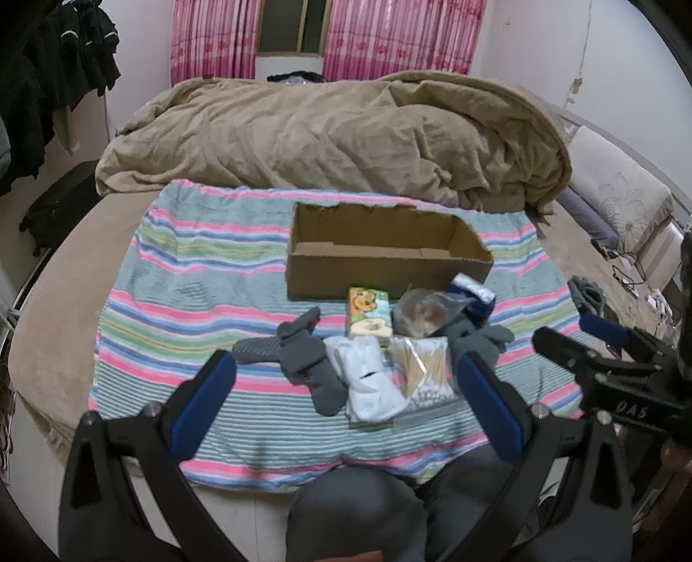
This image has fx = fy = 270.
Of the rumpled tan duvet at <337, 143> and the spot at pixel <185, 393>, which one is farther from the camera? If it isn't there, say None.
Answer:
rumpled tan duvet at <337, 143>
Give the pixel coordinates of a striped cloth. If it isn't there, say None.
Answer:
<182, 294>
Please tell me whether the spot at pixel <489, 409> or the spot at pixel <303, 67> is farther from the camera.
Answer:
spot at pixel <303, 67>
